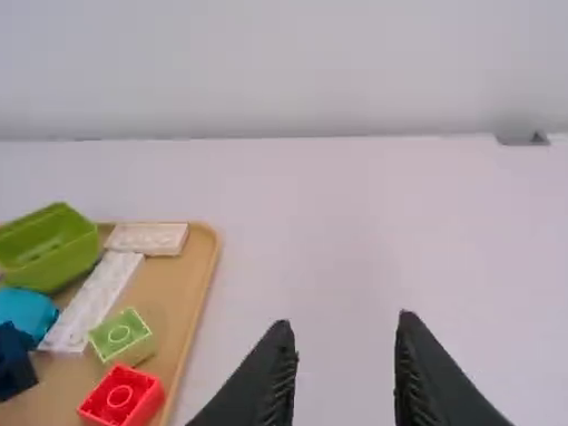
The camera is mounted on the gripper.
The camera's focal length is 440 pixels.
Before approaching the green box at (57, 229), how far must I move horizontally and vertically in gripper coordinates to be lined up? left by 0.239 metres, then down by 0.122 metres
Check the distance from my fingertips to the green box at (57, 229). about 0.357 metres
